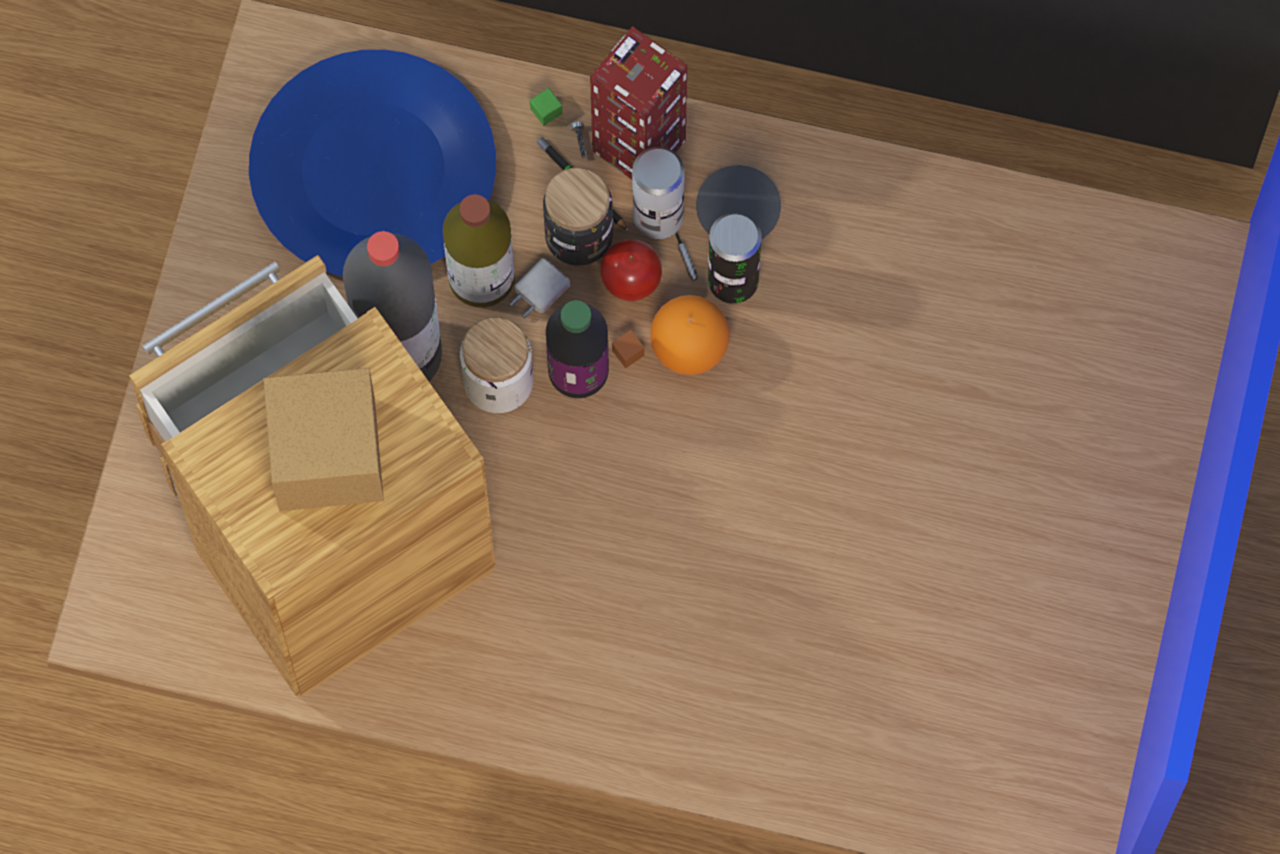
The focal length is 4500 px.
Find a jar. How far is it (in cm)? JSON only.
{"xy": [578, 216], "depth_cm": 459.6}
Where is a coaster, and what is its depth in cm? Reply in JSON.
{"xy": [739, 197], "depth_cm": 471.8}
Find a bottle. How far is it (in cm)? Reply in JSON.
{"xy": [397, 293], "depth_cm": 441.6}
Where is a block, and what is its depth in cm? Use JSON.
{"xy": [546, 106], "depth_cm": 472.9}
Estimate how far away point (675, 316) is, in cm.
460.2
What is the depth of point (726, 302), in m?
4.679
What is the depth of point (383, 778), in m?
5.187
